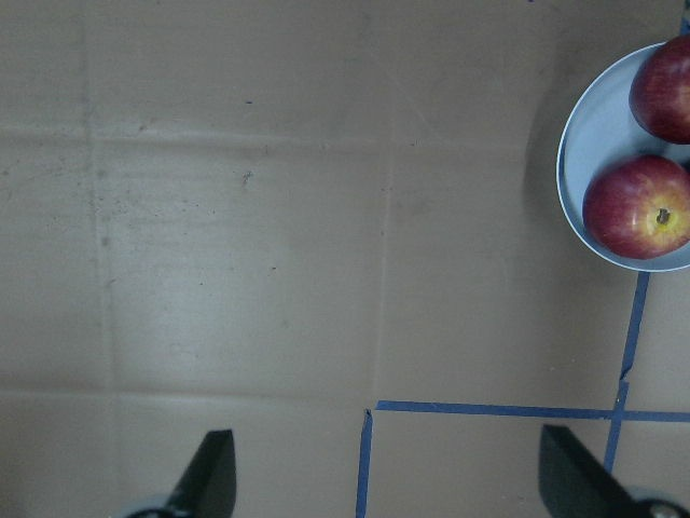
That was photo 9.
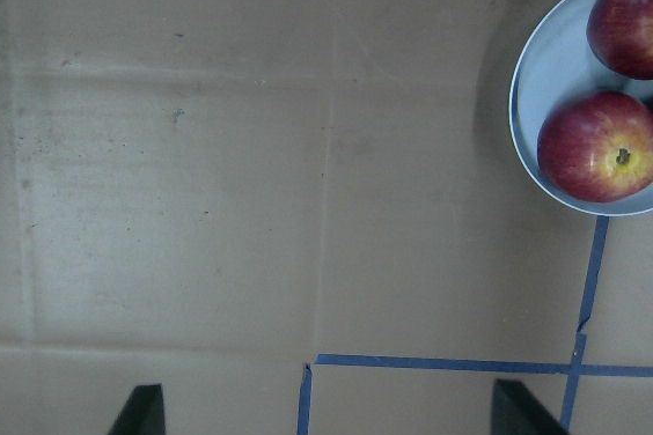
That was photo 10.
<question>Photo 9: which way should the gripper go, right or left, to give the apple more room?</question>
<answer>Left.</answer>
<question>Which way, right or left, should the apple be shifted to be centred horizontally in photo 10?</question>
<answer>Left.</answer>
